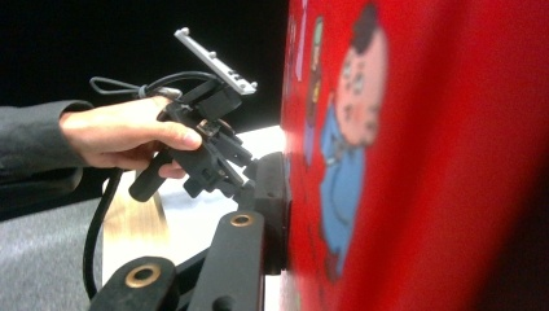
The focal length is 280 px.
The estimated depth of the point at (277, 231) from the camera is 9.0 cm.
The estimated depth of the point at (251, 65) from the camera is 118.4 cm.
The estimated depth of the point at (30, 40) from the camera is 78.9 cm.
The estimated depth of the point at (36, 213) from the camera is 135.0 cm.
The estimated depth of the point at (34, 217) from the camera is 135.6 cm.
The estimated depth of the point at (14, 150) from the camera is 22.7 cm.
